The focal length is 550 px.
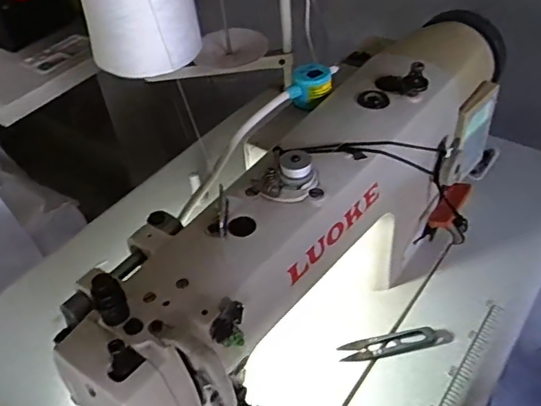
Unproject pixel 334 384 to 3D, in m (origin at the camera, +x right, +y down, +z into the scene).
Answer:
(0.064, 0.181, 0.548)

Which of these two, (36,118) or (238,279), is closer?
(238,279)

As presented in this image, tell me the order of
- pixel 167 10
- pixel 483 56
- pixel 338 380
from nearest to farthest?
pixel 338 380 < pixel 483 56 < pixel 167 10

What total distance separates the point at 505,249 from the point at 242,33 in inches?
26.36

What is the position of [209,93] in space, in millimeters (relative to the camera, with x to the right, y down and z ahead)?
(-153, -275, 1379)

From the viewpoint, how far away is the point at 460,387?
55.5 cm

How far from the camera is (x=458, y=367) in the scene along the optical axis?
56.3cm

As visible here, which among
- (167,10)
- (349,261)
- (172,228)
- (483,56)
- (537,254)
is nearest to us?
(172,228)

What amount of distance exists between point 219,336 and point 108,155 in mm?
1598

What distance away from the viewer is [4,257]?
3.474 feet

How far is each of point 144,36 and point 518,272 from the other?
87.9 cm

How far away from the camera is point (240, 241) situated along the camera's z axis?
39.7 centimetres

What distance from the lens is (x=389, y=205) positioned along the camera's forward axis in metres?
0.53

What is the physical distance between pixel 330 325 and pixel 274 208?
273 mm

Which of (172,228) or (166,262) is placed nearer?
(166,262)

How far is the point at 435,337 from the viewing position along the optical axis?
586 mm

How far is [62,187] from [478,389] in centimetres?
181.4

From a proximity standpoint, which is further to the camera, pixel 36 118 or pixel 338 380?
pixel 36 118

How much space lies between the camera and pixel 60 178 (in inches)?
80.44

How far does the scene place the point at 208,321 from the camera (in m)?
0.35

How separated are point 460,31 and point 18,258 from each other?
2.940 ft

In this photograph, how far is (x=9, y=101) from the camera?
1.05 meters

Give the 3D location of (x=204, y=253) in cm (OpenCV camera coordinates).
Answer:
(-4.6, 3.6, 38.5)
